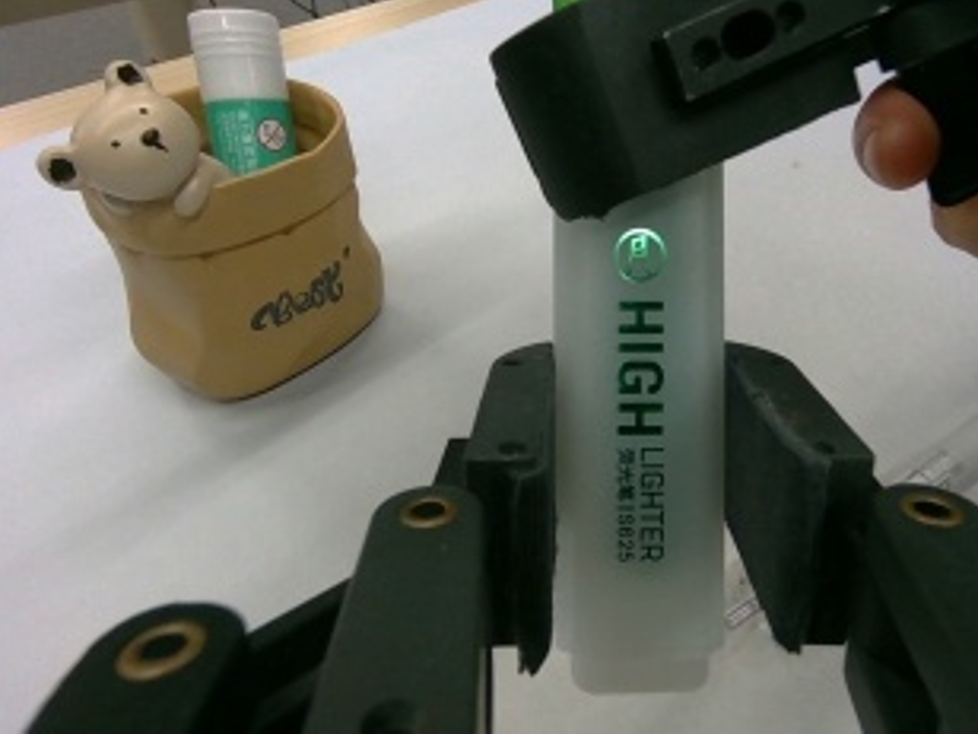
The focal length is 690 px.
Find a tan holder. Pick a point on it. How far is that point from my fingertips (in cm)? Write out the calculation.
Where the fingertips would meet: pixel (639, 399), depth ≈ 11.4 cm
Tan holder: pixel (252, 278), depth ≈ 20.4 cm
Ahead = object depth - fingertip depth = 20.4 - 11.4 = 9.0 cm
Right of the fingertips ≈ -10.7 cm
Down from the fingertips ≈ -3.0 cm
Distance = √(ahead² + right² + down²) = √(9.0² + (-10.7)² + (-3.0)²) = 14.3 cm
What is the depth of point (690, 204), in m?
0.08
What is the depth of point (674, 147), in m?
0.09
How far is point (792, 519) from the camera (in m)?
0.07
